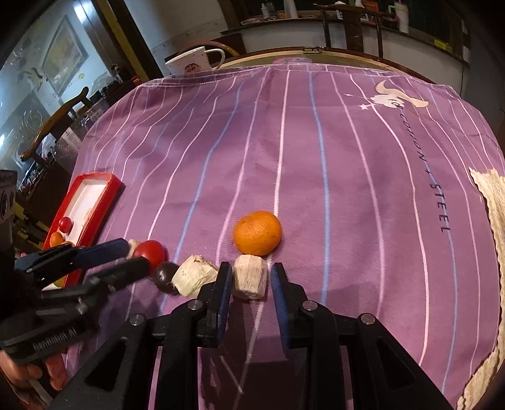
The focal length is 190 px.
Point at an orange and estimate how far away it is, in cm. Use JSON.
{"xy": [257, 232], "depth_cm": 12.7}
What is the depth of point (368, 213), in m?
0.136
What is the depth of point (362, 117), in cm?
19.0
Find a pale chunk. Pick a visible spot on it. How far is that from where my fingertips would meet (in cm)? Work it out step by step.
Where the fingertips would meet: pixel (250, 270), depth ≈ 12.9 cm
Pale chunk: pixel (251, 277), depth ≈ 11.7 cm
Ahead = object depth - fingertip depth = 11.7 - 12.9 = -1.2 cm
Right of the fingertips ≈ 0.0 cm
Down from the fingertips ≈ 0.1 cm
Total distance = sqrt(ahead^2 + right^2 + down^2) = sqrt((-1.2)^2 + 0.0^2 + 0.1^2) = 1.2 cm
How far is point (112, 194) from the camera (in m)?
0.227
